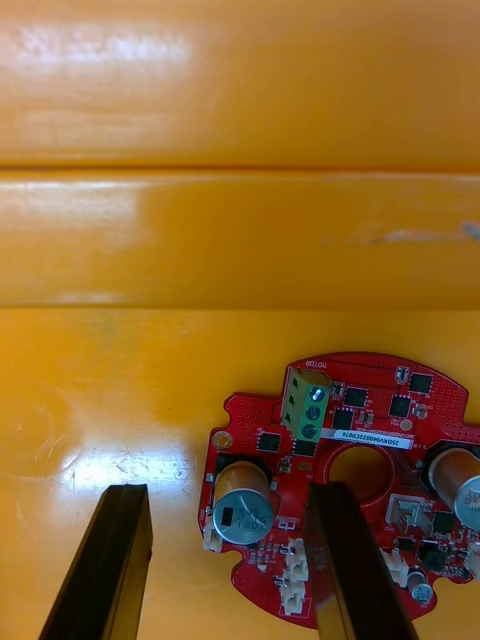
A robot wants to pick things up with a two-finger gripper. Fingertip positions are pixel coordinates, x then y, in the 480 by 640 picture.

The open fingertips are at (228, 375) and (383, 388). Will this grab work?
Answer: Yes

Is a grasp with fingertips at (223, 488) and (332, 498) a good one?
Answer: No

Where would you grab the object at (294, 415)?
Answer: [[247, 385], [357, 408]]

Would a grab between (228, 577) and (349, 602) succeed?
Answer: Yes

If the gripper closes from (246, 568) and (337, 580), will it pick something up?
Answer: Yes

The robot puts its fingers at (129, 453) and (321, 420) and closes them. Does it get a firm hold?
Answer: No

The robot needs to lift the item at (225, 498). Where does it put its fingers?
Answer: [[177, 490], [309, 486]]

